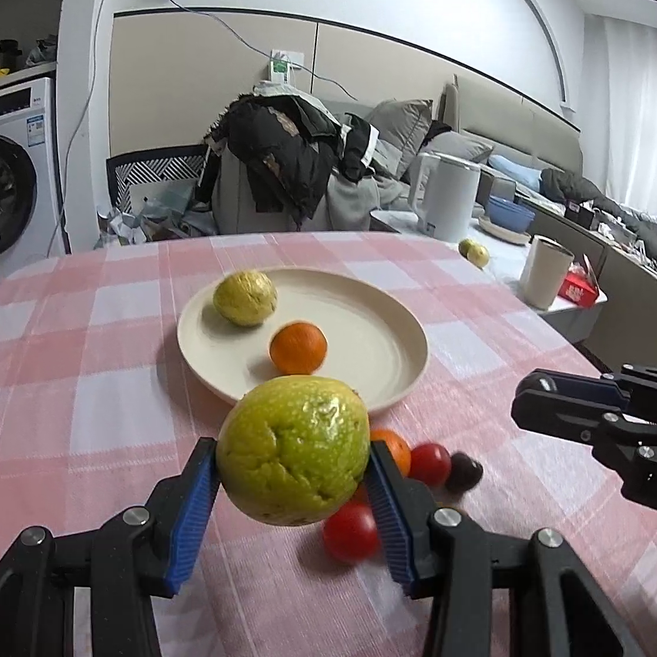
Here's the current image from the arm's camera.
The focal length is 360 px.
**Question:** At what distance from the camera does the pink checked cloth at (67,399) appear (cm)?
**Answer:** The pink checked cloth at (67,399) sits about 22.9 cm away.

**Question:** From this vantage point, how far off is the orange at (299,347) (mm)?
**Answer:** That's 249 mm.

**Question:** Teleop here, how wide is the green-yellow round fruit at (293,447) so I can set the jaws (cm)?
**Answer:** About 4.7 cm across.

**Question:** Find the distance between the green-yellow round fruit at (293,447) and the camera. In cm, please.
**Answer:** Roughly 9.9 cm from the viewpoint.

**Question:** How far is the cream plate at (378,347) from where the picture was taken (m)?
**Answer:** Looks like 0.307 m.

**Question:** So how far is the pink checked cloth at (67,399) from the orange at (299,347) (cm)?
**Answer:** About 17.6 cm apart.

